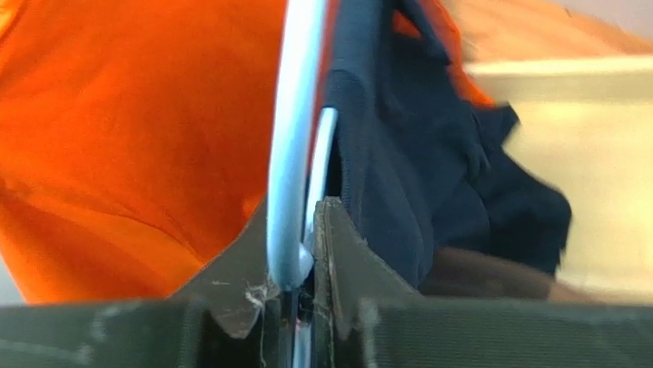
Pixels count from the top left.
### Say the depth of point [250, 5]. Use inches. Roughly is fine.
18 inches

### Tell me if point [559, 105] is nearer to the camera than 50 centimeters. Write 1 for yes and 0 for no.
0

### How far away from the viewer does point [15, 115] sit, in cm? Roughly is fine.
30 centimeters

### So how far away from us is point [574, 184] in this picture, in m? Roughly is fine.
0.55 meters

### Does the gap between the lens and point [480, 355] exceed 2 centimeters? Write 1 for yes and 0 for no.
1

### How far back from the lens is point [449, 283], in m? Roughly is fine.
0.42 meters

